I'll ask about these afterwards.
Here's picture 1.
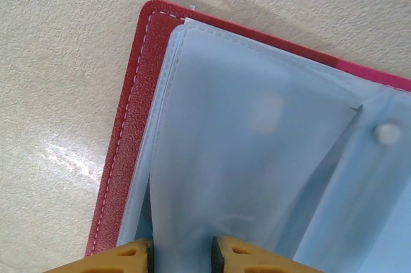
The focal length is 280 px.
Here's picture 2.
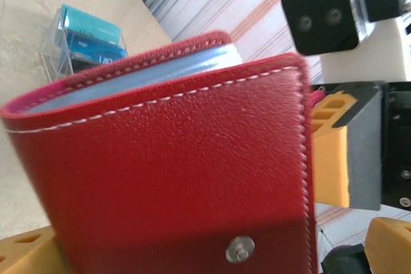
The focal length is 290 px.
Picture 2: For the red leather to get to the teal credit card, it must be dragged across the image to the left.
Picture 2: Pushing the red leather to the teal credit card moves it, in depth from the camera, farther
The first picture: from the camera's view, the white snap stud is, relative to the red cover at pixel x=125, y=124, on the right.
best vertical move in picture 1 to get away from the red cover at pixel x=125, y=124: down
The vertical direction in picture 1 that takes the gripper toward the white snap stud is up.
